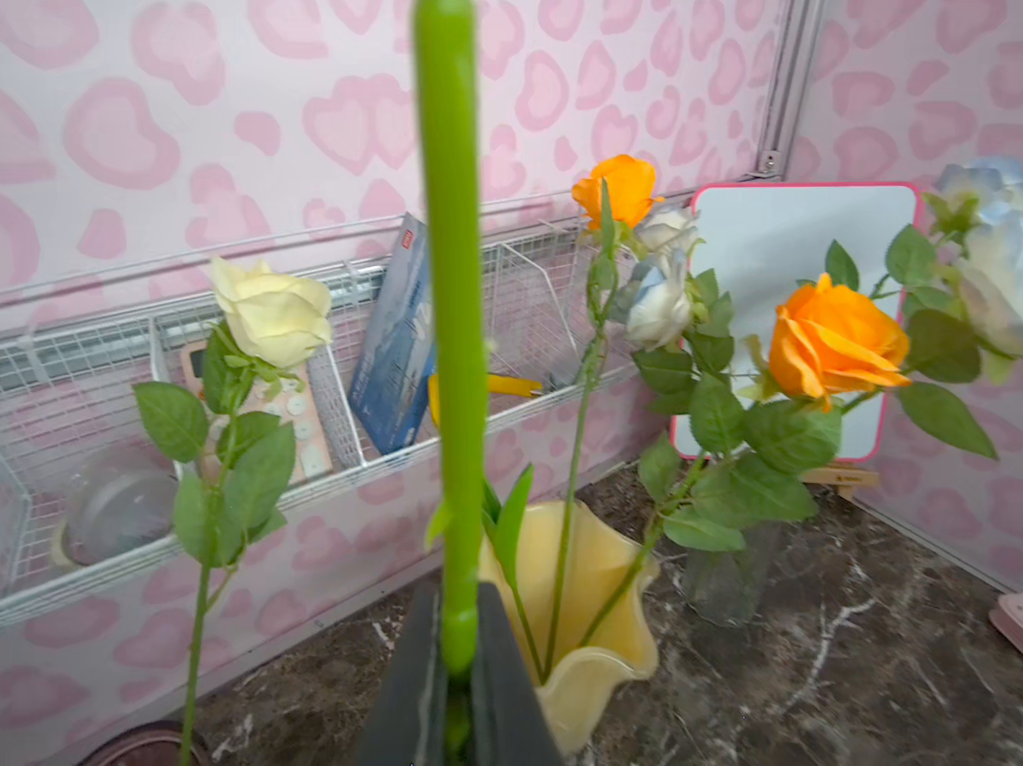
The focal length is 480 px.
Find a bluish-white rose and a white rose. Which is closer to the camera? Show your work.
Bluish-white rose: pixel (652, 306), depth ≈ 35.2 cm
White rose: pixel (273, 306), depth ≈ 26.9 cm
Comparison: 26.9 < 35.2
Answer: white rose
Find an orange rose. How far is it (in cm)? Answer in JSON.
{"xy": [839, 347], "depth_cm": 23.7}
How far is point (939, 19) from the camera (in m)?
0.546
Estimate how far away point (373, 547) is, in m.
0.587
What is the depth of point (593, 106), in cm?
53.5
